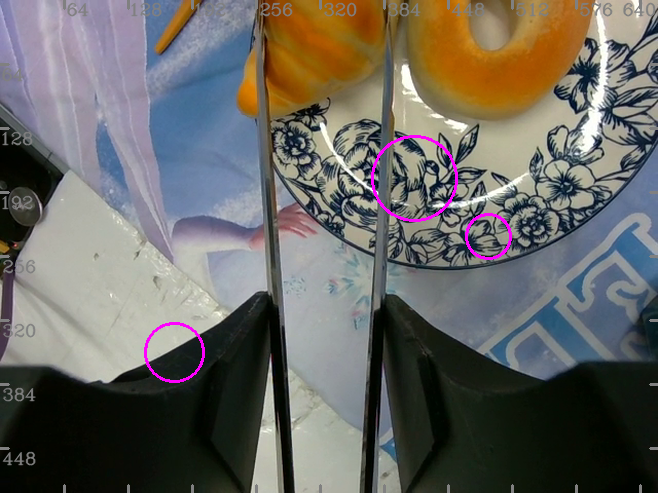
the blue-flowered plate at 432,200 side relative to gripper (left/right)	right
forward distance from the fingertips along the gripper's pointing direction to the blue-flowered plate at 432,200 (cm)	9.2
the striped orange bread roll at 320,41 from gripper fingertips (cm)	11.3
